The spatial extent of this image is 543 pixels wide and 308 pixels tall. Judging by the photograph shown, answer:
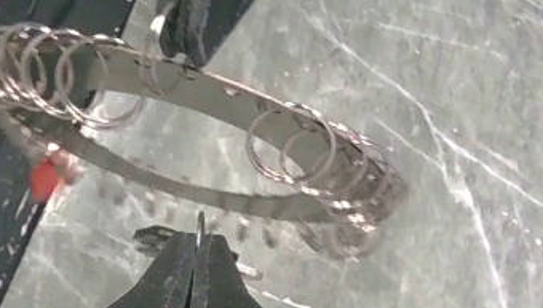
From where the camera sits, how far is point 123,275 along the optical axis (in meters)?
0.443

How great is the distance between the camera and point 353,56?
19.98 inches

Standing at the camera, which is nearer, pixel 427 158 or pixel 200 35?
pixel 200 35

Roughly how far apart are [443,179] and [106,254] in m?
0.237

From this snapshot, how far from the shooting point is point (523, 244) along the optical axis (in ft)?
1.610

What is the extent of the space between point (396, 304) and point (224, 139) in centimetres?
16.0

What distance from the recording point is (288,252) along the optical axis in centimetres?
46.4

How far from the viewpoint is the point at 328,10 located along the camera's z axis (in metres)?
0.514

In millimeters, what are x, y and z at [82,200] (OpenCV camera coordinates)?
(-126, 31, 451)

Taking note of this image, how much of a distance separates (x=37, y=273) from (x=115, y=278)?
0.050 m

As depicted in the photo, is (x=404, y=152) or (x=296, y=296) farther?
(x=404, y=152)

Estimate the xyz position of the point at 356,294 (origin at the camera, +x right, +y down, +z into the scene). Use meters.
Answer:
(0.056, 0.093, 0.464)

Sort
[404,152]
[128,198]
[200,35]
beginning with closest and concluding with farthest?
[200,35]
[128,198]
[404,152]

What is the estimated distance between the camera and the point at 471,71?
51.9 centimetres

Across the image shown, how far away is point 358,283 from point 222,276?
0.364 meters

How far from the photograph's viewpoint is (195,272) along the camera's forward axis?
11.7cm

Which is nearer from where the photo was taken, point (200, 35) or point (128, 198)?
point (200, 35)

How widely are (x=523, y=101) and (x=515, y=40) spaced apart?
4.8cm

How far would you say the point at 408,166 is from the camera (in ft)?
1.616

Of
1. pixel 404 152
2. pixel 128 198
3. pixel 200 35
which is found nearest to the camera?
pixel 200 35

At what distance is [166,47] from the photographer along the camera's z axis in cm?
15.9

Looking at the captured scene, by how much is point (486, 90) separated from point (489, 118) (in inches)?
0.87

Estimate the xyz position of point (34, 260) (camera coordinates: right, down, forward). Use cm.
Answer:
(-15.3, 6.9, 43.7)
